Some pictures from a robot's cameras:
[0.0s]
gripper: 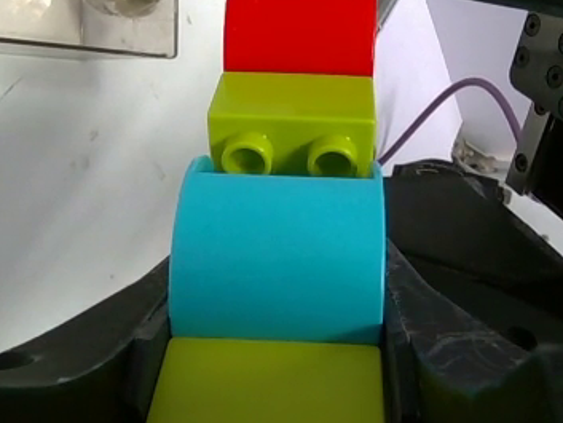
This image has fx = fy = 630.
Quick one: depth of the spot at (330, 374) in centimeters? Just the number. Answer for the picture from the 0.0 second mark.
9.5
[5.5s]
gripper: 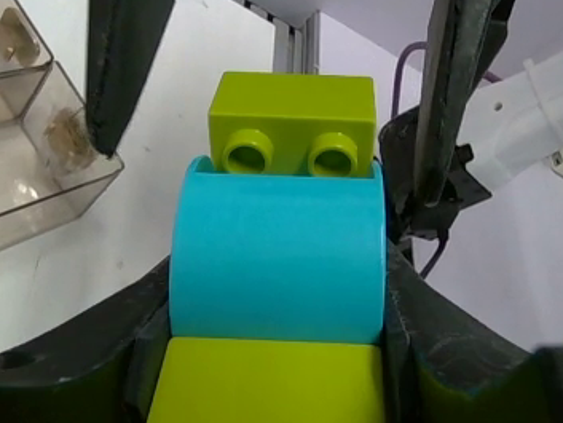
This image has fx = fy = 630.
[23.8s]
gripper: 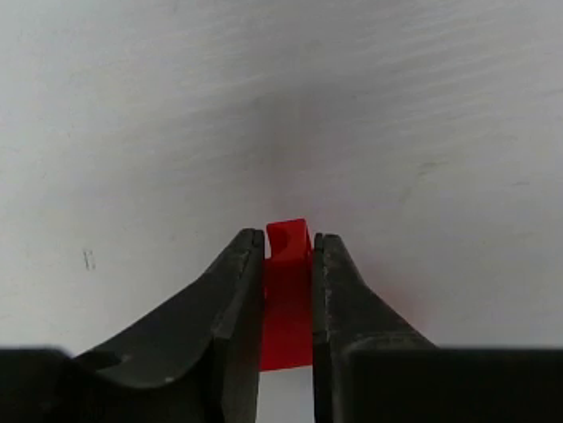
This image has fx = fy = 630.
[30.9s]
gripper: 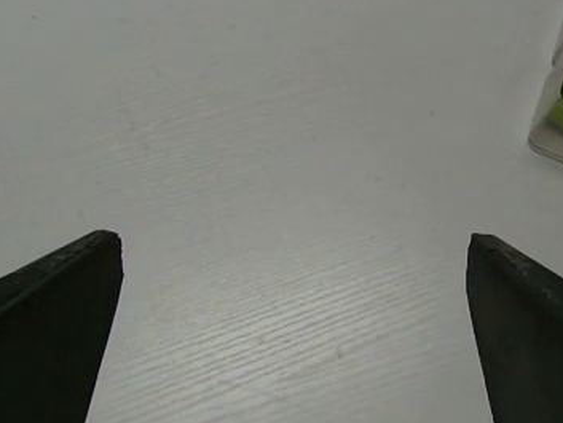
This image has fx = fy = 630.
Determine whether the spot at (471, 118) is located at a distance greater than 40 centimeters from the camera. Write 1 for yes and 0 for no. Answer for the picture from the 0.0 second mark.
1
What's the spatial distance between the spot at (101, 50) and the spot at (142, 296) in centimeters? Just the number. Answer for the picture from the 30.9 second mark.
19.9
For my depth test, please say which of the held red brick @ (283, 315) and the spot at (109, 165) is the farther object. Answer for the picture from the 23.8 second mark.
spot at (109, 165)
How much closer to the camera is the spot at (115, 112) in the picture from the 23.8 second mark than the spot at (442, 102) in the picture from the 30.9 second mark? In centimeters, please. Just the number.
29.2
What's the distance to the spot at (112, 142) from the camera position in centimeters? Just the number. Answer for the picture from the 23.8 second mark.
17.2
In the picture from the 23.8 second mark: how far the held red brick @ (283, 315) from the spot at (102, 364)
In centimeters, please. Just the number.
7.9
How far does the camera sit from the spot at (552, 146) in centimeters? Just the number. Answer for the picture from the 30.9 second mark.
43.4
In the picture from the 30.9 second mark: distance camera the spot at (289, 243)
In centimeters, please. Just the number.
41.3
